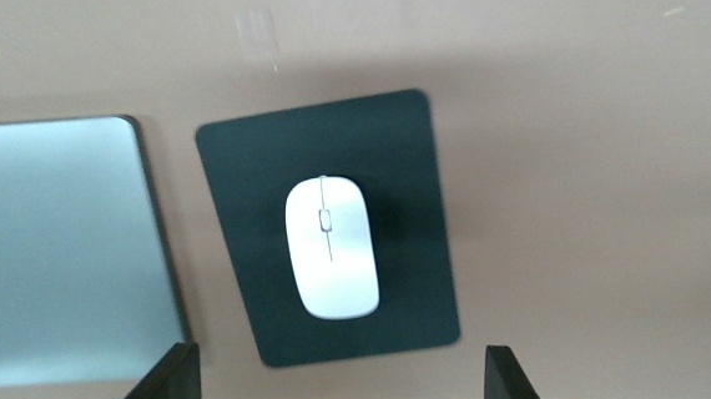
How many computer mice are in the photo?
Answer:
There is one computer mouse.
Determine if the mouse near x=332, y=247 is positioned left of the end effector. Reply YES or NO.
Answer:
YES
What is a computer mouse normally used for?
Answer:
Moving a computer's pointer and clicking
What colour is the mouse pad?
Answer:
Dark, nearly black
